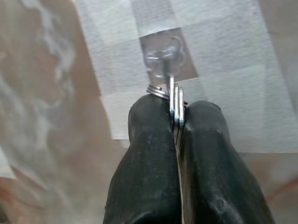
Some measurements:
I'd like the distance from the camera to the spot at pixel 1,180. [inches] 9.5 inches
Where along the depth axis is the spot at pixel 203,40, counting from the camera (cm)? 12.0 centimeters
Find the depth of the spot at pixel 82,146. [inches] 7.1 inches
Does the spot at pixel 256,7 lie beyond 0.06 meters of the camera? yes
